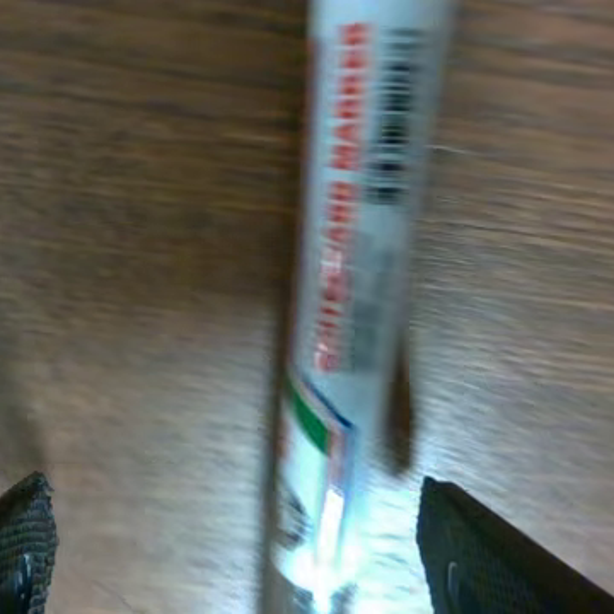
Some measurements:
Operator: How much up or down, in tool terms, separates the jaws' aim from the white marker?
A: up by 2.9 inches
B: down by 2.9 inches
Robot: A
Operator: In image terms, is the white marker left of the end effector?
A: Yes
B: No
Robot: B
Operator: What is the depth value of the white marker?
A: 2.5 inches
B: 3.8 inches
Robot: A
